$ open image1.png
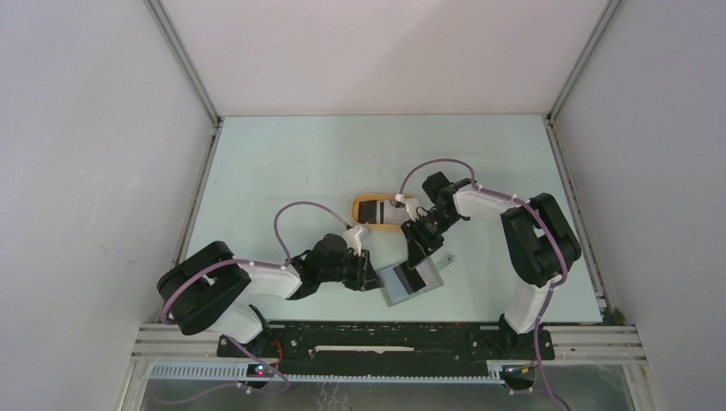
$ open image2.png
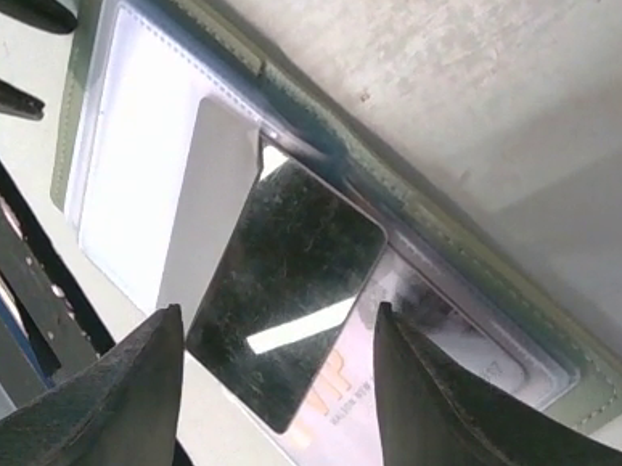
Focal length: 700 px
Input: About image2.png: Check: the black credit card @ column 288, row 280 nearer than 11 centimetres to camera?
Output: nope
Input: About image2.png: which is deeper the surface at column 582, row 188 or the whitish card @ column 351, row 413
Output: the whitish card @ column 351, row 413
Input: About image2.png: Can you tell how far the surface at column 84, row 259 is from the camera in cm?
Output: 25.2 centimetres
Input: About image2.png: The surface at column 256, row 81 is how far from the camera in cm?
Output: 15.5 centimetres
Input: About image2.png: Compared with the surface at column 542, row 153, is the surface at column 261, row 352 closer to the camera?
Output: nope
